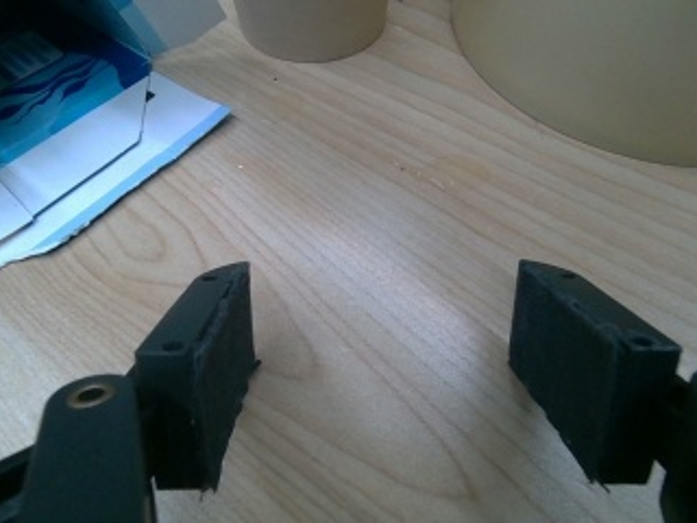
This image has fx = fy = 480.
Question: From this vantage point, how far off is point (658, 375) (mm)? Reply in plain English.
Answer: Point (658, 375) sits about 61 mm away.

Question: In terms of distance from the camera, by what margin does point (491, 229) exceed point (650, 371) (mm)? Reply in plain English.
Answer: Approximately 64 mm.

Question: How far is point (491, 229) away from point (682, 373) (mm)? Reply in plain English.
Answer: It's about 54 mm.

Question: I'd like the distance from the camera to point (495, 388). (in mm) Reply in plain English.
Answer: Close to 104 mm.

Question: Of point (682, 373) and point (423, 27), which has the smaller depth? Reply in plain English.
Answer: Should be point (682, 373).

Question: If I'm looking through this camera, how far away is point (591, 402) (mm)? Reply in plain English.
Answer: Somewhere near 67 mm.

